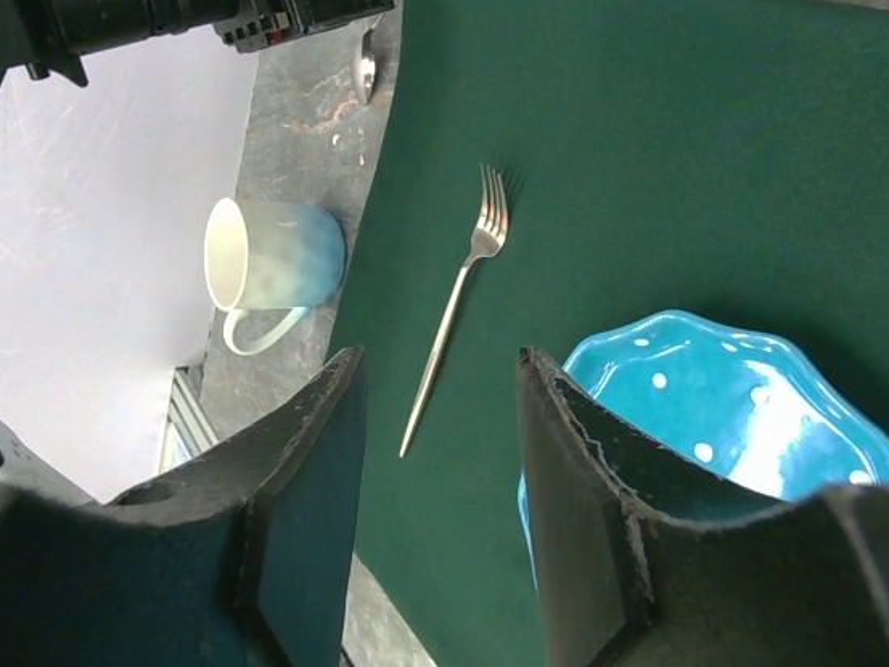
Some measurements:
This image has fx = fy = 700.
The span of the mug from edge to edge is 4.3 inches.
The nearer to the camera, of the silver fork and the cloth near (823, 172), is the cloth.
